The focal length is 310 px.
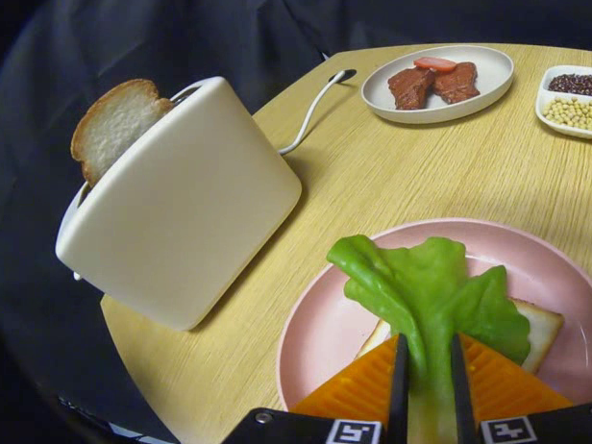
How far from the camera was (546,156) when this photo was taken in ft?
0.66

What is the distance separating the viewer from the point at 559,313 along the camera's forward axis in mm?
117

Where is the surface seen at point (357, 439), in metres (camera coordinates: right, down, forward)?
(0.008, 0.063, 0.061)

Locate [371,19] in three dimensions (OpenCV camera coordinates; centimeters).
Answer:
(14.0, -63.2, 68.6)

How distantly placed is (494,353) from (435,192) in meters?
0.18

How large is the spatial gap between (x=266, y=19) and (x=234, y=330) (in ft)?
3.08

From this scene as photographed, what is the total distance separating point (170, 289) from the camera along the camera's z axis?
262mm

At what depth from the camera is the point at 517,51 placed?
33.1cm

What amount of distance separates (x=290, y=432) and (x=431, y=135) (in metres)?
0.32

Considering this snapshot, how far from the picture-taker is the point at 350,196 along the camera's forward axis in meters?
0.30

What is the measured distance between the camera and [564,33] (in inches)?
11.98

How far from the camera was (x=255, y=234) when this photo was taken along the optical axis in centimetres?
29.8

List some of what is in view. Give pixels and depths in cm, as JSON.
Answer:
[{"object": "pink plate", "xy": [582, 284], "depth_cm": 10.9}, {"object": "cream toaster", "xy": [184, 203], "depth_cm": 24.7}, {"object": "leafy greens", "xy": [429, 289], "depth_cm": 14.5}]

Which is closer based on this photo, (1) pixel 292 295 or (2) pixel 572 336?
(2) pixel 572 336

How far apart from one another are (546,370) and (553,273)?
0.217 ft

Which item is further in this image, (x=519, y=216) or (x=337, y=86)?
(x=337, y=86)

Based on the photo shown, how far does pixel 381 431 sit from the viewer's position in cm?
6.4

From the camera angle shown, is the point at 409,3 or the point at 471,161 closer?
the point at 471,161
